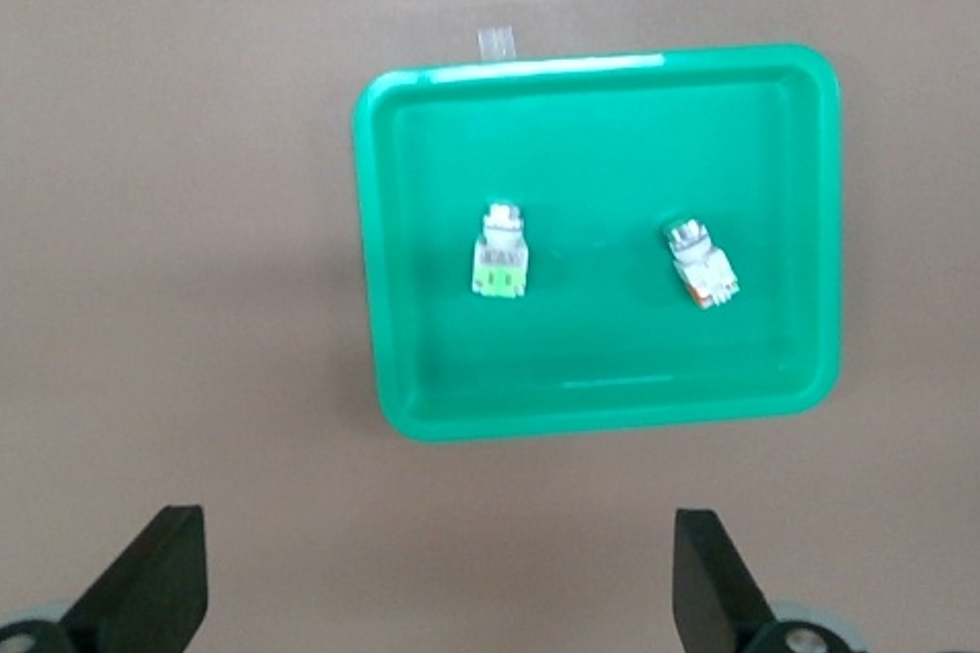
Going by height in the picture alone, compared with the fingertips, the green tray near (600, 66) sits higher.
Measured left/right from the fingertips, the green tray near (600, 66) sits 8 cm right.
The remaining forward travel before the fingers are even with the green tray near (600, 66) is 39 cm.
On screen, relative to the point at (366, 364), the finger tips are lower.
